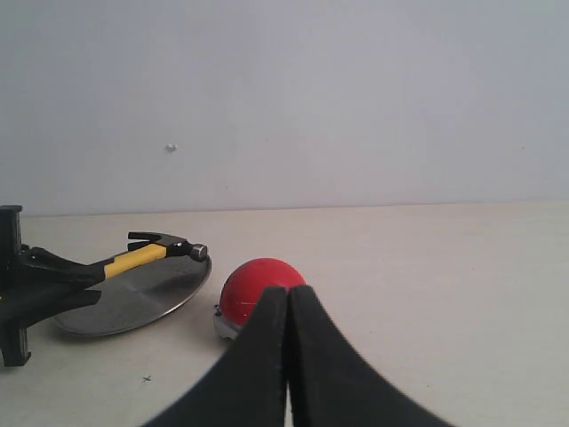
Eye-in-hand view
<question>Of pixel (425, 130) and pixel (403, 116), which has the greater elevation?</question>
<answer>It's pixel (403, 116).</answer>
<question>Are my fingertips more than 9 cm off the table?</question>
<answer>yes</answer>
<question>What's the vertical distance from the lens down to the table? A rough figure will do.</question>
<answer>It's 30 cm up.</answer>
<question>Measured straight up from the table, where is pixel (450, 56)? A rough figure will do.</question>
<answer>It's 22 cm up.</answer>
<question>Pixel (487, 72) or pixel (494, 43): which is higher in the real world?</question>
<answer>Pixel (494, 43) is higher.</answer>
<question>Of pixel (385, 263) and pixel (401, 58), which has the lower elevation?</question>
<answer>Pixel (385, 263) is lower.</answer>
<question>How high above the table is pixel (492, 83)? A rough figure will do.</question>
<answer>Its height is 18 cm.</answer>
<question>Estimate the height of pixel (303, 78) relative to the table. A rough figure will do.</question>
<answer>It's 22 cm up.</answer>
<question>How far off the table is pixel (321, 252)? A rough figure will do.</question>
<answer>Its height is 0 cm.</answer>
